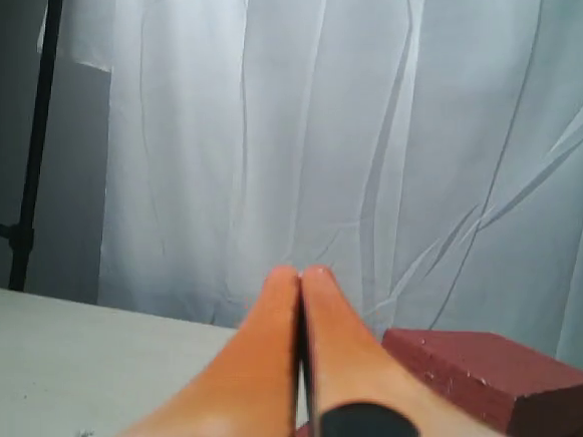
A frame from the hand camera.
**Is the brick @ [487, 371] right of the gripper or left of it?**
Right.

**how far is the brick @ [487, 371] off the gripper line vertically in the hand cam
In inches, please. Roughly is fine.**
Down: 9 inches.

**how much further forward from the gripper tips to the brick @ [487, 371]
In inches, please. Roughly is fine.**
9 inches.

